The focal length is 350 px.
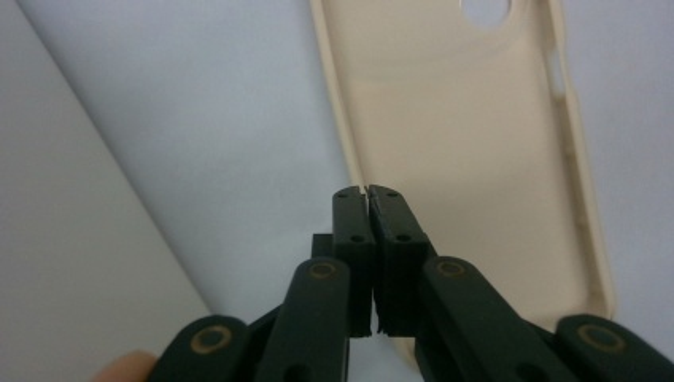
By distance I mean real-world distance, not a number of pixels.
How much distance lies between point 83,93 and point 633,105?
8.35 inches

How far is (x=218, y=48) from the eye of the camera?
0.434ft

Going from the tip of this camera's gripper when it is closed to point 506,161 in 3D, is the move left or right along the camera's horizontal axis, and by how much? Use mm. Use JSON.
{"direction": "right", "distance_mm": 55}

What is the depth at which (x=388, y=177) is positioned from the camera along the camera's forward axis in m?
0.133

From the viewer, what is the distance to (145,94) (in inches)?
5.29

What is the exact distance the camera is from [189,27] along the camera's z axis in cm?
13.2

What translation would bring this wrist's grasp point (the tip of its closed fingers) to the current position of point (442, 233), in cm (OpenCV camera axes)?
(3.2, 0.9, 2.1)

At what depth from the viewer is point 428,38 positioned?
0.423 ft

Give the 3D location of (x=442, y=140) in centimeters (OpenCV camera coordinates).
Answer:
(4.0, -1.9, 13.2)

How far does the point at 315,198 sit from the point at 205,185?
1.72 inches

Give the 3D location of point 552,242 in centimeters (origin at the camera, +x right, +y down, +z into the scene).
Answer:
(8.4, 2.0, 13.3)

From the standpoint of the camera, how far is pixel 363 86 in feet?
0.428

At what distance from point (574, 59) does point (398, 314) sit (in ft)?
0.402

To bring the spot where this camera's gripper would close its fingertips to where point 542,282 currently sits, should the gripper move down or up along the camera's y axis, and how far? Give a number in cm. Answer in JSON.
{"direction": "down", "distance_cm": 2.8}

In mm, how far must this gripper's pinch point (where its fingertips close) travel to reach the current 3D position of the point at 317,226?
29

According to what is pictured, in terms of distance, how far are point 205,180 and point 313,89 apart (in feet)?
0.182

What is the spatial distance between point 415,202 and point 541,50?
0.242 feet

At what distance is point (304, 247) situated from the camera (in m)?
0.137

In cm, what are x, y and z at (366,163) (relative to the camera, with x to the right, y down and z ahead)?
(1.1, -1.1, 13.3)

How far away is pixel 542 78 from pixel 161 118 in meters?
0.147

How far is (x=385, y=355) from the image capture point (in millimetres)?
136

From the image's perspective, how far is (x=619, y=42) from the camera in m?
0.128
